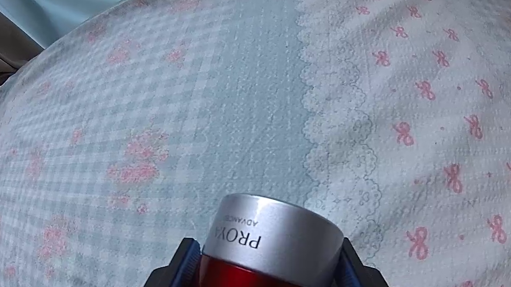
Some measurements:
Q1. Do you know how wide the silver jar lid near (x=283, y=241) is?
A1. 1.0 inches.

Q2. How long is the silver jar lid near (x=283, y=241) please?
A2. 2.0 inches.

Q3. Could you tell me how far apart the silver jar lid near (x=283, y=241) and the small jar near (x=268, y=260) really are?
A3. 0.3 inches.

